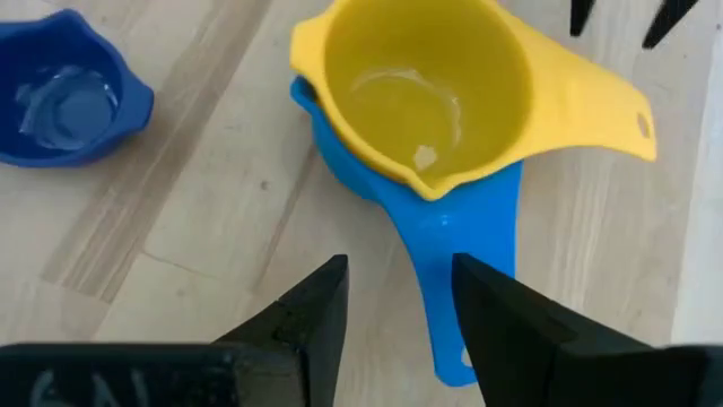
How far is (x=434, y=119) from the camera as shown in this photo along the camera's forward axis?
0.157 m

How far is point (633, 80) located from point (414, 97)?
0.134 metres

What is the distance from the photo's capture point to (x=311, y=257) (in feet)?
0.487

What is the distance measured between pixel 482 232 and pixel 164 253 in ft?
0.383

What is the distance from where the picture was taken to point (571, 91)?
12.9cm

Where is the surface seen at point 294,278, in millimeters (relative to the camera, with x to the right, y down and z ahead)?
(-28, 29, 146)

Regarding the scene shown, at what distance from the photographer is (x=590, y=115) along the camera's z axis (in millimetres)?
130

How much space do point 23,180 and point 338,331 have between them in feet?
0.449

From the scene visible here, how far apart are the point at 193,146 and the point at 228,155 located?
0.014m

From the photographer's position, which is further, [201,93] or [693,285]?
[693,285]

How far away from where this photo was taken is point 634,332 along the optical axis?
0.167 meters

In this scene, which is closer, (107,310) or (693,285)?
(107,310)

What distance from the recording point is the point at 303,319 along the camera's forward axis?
2.59 inches

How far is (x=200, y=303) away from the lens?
13.8cm

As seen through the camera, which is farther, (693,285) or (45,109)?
(693,285)

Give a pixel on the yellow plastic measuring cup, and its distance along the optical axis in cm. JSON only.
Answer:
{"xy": [424, 96], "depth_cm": 15.8}

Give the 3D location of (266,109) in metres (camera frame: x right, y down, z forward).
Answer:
(-0.042, -0.042, 0.158)

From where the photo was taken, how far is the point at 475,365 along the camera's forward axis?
0.089 meters
